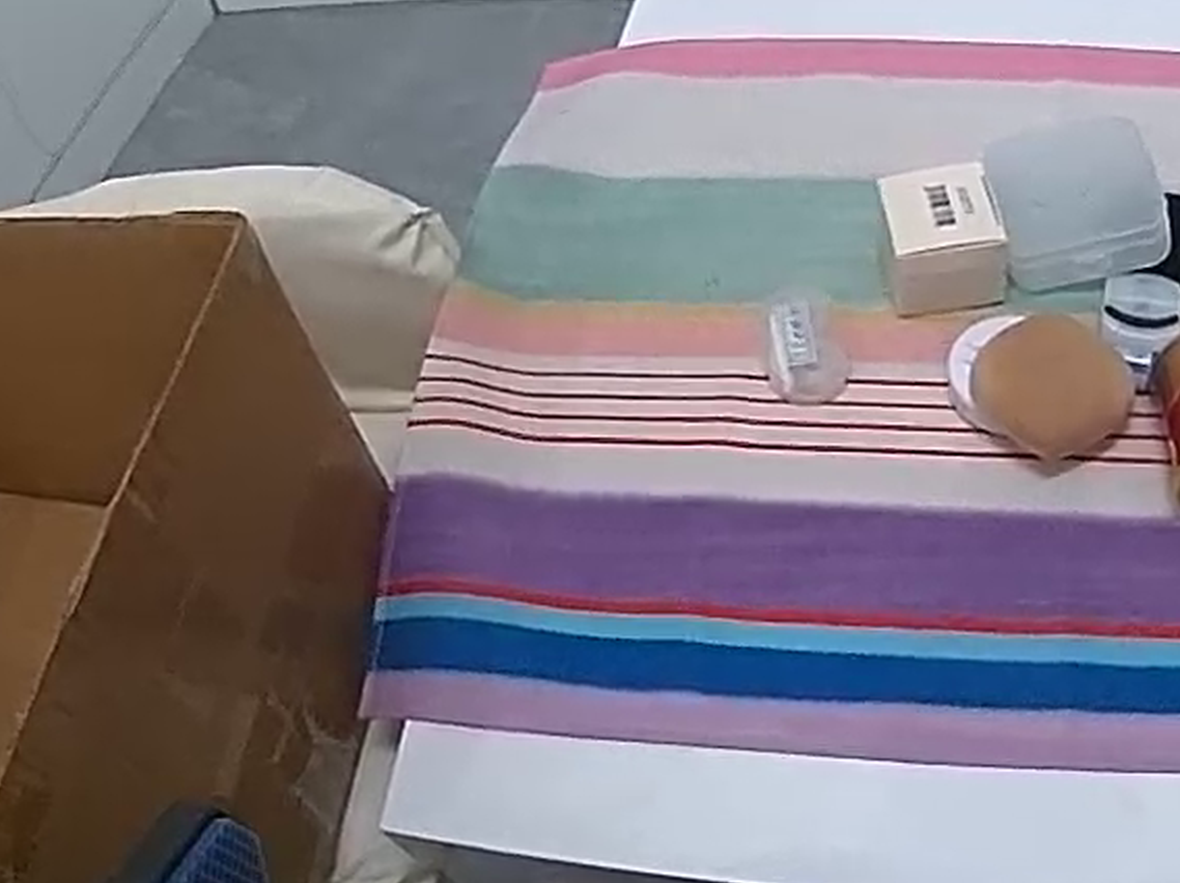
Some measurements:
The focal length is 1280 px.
Prompt: Which side of the frame, left or right, holds the tan round puff?
Response: right

Prompt: If this photo were cropped to just its left half, would most of the tan round puff survive the crop?
Response: no

